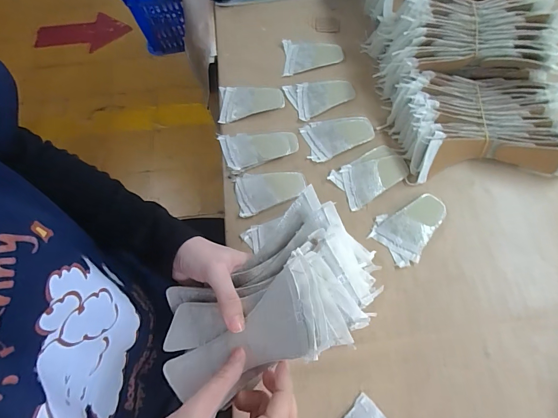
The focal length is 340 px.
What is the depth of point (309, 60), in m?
0.56
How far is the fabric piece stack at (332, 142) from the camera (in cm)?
49.5
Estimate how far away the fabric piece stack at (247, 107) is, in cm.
52.5
